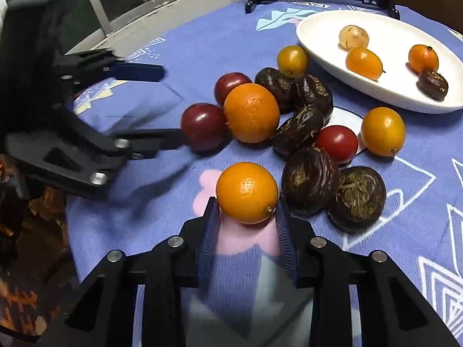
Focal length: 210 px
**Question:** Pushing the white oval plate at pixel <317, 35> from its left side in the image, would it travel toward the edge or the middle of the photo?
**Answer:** the edge

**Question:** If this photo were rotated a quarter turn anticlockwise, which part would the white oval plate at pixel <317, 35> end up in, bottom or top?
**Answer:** top

